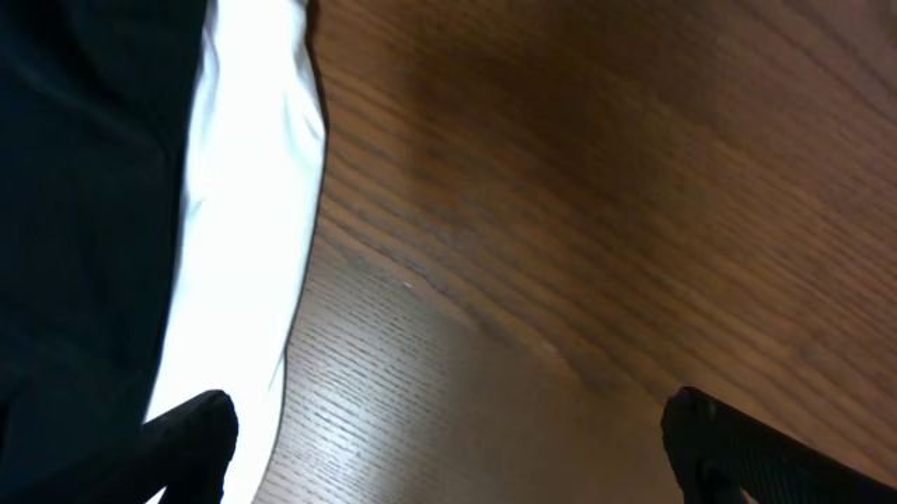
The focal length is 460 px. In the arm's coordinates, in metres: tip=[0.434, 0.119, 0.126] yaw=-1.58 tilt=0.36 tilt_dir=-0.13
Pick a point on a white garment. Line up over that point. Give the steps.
White garment: at (257, 125)
Going straight down, the gripper lands at: (437, 294)
Offset right in the picture ≈ -0.085 m
Offset up in the picture ≈ 0.080 m
Picture right, in the arm's axes = (cos(yaw), sin(yaw)) = (cos(-1.58), sin(-1.58)) = (-0.009, -1.000)
Picture up, in the arm's axes = (-sin(yaw), cos(yaw)) = (1.000, -0.009)
Move = offset right * picture right + offset up * picture up = -0.085 * (-0.009, -1.000) + 0.080 * (1.000, -0.009) = (0.081, 0.084) m
New position = tip + move = (0.434, 0.119) + (0.081, 0.084) = (0.515, 0.203) m
Distance to move = sqrt(0.081^2 + 0.084^2) = 0.117 m
Lined up before moving (within 0.02 m)? 0.117 >= 0.02, so no
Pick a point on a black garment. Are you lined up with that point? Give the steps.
Black garment: at (98, 55)
Going straight down, the gripper lands at: (437, 294)
Offset right in the picture ≈ -0.147 m
Offset up in the picture ≈ 0.108 m
Picture right, in the arm's axes = (cos(yaw), sin(yaw)) = (cos(-1.58), sin(-1.58)) = (-0.009, -1.000)
Picture up, in the arm's axes = (-sin(yaw), cos(yaw)) = (1.000, -0.009)
Move = offset right * picture right + offset up * picture up = -0.147 * (-0.009, -1.000) + 0.108 * (1.000, -0.009) = (0.109, 0.146) m
New position = tip + move = (0.434, 0.119) + (0.109, 0.146) = (0.543, 0.265) m
Distance to move = sqrt(0.109^2 + 0.146^2) = 0.182 m
Lined up (within 0.02 m)? 0.182 >= 0.02, so no
